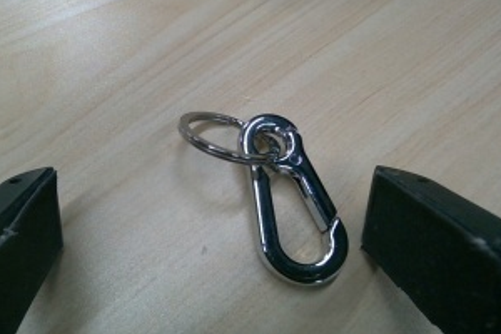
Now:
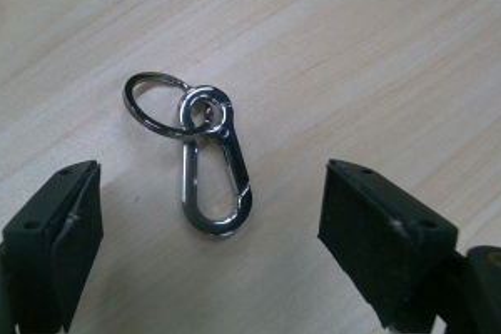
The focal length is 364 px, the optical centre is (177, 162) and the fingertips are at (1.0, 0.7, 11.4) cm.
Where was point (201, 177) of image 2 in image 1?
[278, 216]
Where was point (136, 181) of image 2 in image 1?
[200, 228]
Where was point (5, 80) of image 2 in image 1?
[53, 137]
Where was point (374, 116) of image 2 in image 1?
[461, 133]
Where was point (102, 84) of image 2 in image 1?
[153, 131]
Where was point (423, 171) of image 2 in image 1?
out of view
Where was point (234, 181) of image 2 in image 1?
[319, 214]
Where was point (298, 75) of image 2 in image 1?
[360, 103]
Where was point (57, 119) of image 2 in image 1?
[107, 169]
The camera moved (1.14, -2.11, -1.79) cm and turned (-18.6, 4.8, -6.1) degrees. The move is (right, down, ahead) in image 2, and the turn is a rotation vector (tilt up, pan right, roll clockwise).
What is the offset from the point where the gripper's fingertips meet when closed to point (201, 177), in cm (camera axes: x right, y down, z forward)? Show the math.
Match in image 1: (278, 216)
Lens distortion: small
Corrected for the turn = (278, 216) rotated by (18.6, -4.8, 6.1) degrees = (246, 106)
Disparity in y = 106 - 177 = -71 px
Pixels from centre = 106 - 162 = -56 px
Depth = (focal length · move down - pixels from centre · move ahead) / disparity = (364 · (-2.11) - (-56) · (-1.79)) / (-71) = (-768.04 - 100.24) / (-71) = -868.28 / (-71) = 12.2 cm
Right of the camera = (x - centre x) · depth / focal length = (201 - 177) · 12.2 / 364 = 0.8 cm
Down from the camera = (y - centre y) · depth / focal length = (177 - 162) · 12.2 / 364 = 0.5 cm
Offset = (right, down, depth) - fingertips = (0.8, 0.5, 12.2) - (1.0, 0.7, 11.4) = (-0.2, -0.2, 0.8) cm
Would the fingertips close on that exact spot? maybe
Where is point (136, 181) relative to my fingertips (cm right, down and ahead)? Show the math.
Match in image 1: (200, 228)
Lens distortion: small
Corrected for the turn = (200, 228) rotated by (18.6, -4.8, 6.1) degrees = (168, 109)
Disparity in y = 109 - 181 = -72 px
Pixels from centre = 109 - 162 = -53 px
Depth = (focal length · move down - pixels from centre · move ahead) / disparity = (364 · (-2.11) - (-53) · (-1.79)) / (-72) = (-768.04 - 94.87) / (-72) = -862.91 / (-72) = 12.0 cm
Right of the camera = (x - centre x) · depth / focal length = (136 - 177) · 12.0 / 364 = -1.4 cm
Down from the camera = (y - centre y) · depth / focal length = (181 - 162) · 12.0 / 364 = 0.6 cm
Offset = (right, down, depth) - fingertips = (-1.4, 0.6, 12.0) - (1.0, 0.7, 11.4) = (-2.4, -0.1, 0.6) cm
Would the fingertips close on that exact spot? maybe
